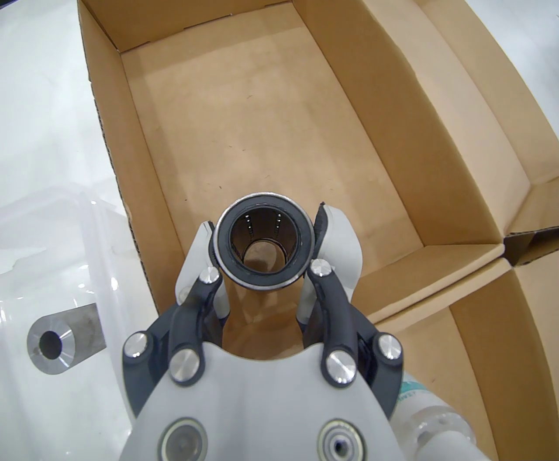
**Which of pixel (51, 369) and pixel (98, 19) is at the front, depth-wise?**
pixel (51, 369)

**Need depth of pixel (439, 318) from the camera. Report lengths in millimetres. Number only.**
174

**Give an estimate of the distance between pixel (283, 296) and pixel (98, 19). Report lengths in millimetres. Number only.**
302

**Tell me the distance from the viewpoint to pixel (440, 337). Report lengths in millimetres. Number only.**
172

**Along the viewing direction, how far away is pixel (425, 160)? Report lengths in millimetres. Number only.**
152

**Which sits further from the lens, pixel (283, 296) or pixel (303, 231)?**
pixel (283, 296)

